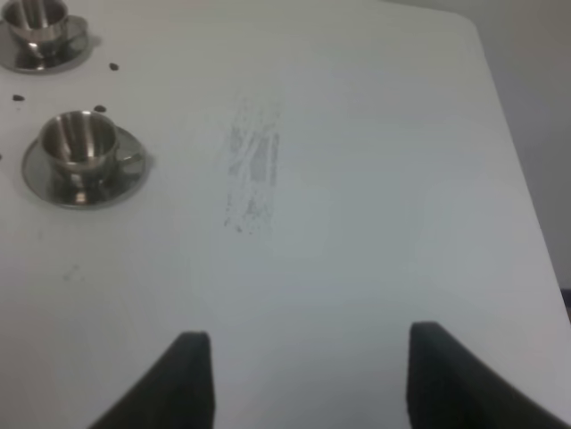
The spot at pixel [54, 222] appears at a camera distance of 40.1 centimetres.
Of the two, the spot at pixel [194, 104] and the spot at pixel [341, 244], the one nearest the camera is the spot at pixel [341, 244].
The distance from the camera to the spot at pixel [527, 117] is 83.4 centimetres.
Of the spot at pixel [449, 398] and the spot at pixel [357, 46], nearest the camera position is the spot at pixel [449, 398].
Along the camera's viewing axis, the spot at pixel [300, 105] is 52.7 centimetres out.
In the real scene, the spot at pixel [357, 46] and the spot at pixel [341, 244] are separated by 27.4 centimetres, point to point.
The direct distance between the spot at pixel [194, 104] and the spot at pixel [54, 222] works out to 17.2 centimetres.
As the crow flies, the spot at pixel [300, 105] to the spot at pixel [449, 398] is 45.6 centimetres.
